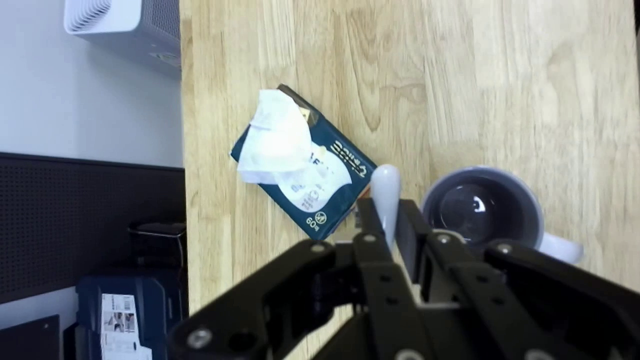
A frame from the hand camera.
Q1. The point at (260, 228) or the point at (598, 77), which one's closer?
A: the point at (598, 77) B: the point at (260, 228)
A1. A

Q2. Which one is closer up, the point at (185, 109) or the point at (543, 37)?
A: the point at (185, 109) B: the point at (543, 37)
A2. B

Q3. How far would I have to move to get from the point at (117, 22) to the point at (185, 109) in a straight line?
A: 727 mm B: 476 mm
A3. B

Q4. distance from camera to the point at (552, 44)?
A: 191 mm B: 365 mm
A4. B

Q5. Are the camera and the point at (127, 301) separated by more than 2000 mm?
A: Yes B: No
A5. B

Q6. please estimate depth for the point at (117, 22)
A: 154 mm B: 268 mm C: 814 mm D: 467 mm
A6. C

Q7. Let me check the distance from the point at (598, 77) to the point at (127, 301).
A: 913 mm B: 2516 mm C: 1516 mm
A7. A

